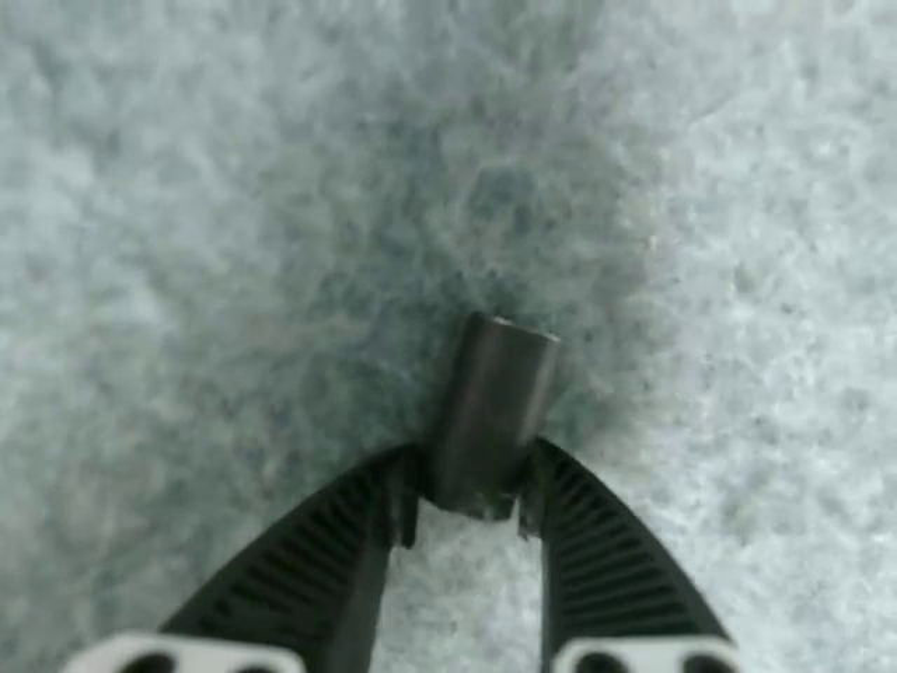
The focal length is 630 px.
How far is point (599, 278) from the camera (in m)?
0.11
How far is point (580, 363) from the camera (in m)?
0.11
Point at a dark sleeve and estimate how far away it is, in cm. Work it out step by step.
Pixel: (491, 408)
Edges: (459, 511), (518, 327)
Size in the image = √((518 − 459)² + (511 − 327)²) = 193 px
Actual size ≈ 3.4 cm
Depth = focal length × actual size / size in the image = 630 × 3.4 / 193 = 11.1 cm
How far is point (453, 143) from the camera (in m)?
0.10
